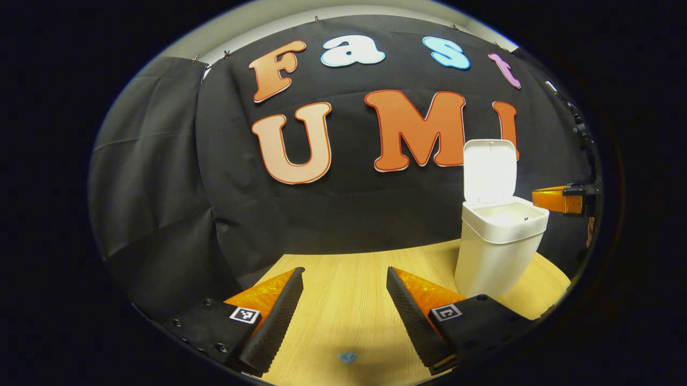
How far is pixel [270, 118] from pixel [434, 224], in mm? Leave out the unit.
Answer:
730
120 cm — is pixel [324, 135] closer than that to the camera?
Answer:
yep
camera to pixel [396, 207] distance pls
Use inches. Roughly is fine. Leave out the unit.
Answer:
22
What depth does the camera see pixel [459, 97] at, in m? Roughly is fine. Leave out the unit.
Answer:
0.37
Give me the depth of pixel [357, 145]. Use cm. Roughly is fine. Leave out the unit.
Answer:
51
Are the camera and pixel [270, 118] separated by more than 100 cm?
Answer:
nope
